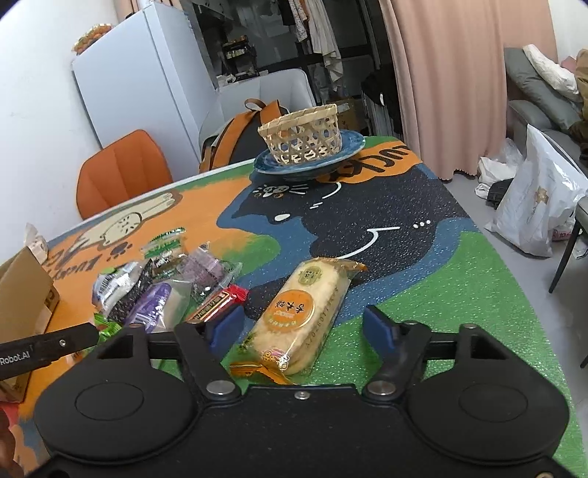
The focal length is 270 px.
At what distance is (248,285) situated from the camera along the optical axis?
0.221 metres

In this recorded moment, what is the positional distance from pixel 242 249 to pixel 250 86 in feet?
2.662

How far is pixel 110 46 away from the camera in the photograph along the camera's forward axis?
731mm

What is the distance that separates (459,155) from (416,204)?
5.219ft

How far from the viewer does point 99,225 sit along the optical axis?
49.8 centimetres

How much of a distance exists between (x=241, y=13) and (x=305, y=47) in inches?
35.68

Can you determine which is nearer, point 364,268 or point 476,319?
point 476,319

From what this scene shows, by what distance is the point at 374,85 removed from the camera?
142.7 centimetres

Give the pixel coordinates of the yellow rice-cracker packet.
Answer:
(301, 316)

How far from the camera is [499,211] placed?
1050mm

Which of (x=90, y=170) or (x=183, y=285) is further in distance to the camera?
(x=90, y=170)

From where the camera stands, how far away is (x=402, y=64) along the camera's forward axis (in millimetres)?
1144

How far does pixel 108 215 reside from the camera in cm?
53.4

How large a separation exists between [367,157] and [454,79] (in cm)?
136.1

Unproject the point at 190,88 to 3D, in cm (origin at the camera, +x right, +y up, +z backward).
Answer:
(-48.8, 67.5, -99.6)

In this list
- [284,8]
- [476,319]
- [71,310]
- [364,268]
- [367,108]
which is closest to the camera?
[476,319]

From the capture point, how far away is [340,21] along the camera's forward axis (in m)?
2.255

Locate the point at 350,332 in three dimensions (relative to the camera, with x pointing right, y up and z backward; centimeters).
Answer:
(2.9, -5.5, -16.1)
